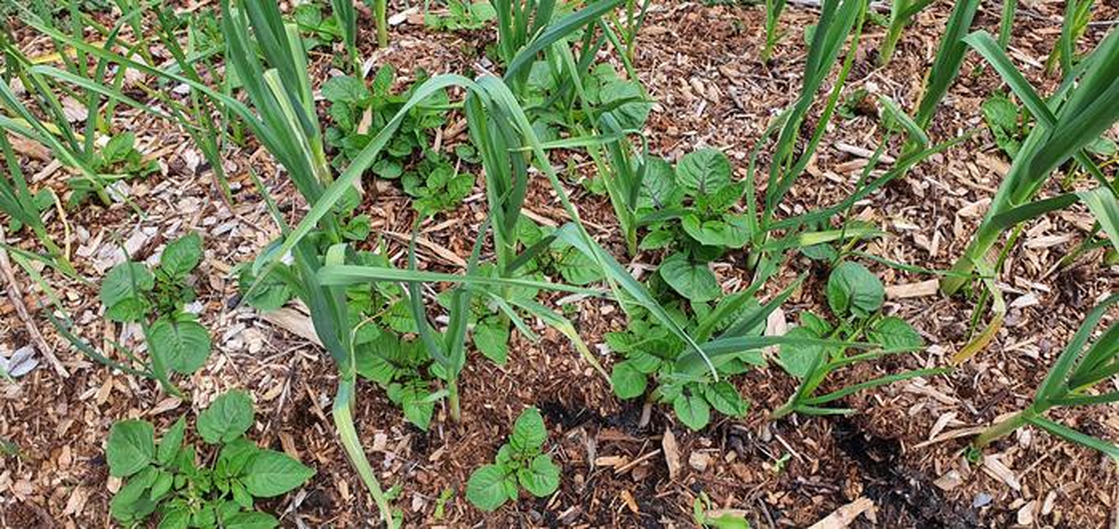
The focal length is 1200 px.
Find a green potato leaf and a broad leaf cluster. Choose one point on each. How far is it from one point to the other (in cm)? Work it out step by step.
Green potato leaf: pixel (274, 473), depth ~ 91.6 cm
Broad leaf cluster: pixel (517, 467), depth ~ 94.5 cm
Difference across the image ~ 18.5 cm
Depth difference = 94.5 - 91.6 = 2.9 cm
Total distance = sqrt(difference across the image**2 + depth difference**2) = sqrt(18.5**2 + 2.9**2) = 18.7 cm
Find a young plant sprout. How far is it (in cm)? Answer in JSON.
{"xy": [848, 330], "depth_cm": 100.0}
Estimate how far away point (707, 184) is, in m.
1.046
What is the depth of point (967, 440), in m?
0.987
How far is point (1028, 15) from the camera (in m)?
1.235
